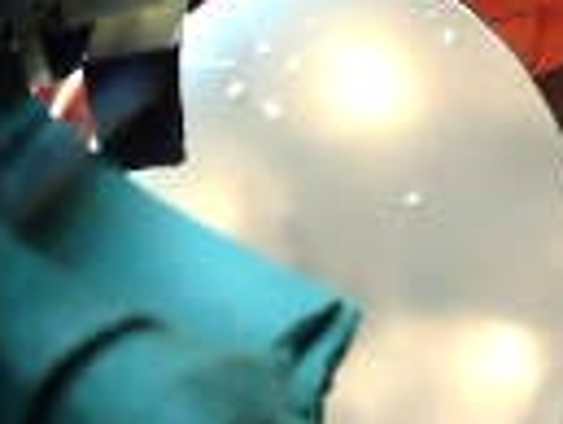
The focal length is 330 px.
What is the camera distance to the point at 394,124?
1.001ft

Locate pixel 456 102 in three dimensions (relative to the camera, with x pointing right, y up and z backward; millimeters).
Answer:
(145, 107, -275)

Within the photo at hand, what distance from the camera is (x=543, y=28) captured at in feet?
2.127

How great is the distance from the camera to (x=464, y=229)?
24.5cm

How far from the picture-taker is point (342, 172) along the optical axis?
32.5 cm

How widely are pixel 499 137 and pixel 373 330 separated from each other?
206mm

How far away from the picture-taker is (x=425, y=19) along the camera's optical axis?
319mm

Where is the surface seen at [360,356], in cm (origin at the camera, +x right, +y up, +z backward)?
(5.9, -12.6, -28.0)

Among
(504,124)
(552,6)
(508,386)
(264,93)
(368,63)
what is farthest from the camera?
(552,6)

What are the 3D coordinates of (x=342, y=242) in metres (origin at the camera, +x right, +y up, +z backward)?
(0.054, -0.027, -0.310)

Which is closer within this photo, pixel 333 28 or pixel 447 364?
pixel 447 364

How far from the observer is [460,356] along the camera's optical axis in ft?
0.744

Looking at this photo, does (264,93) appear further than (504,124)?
Yes

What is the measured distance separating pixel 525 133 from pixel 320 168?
7.75 inches

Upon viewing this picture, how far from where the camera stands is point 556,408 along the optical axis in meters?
0.168

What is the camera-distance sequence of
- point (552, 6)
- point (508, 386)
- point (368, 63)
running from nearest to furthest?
1. point (508, 386)
2. point (368, 63)
3. point (552, 6)

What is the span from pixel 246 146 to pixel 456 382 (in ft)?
1.074

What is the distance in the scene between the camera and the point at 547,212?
20.6cm

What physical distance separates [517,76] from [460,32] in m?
0.080

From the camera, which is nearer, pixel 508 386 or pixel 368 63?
pixel 508 386

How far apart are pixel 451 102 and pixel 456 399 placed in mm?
271

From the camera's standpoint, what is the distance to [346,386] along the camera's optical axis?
283mm

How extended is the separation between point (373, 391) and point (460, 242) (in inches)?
6.09
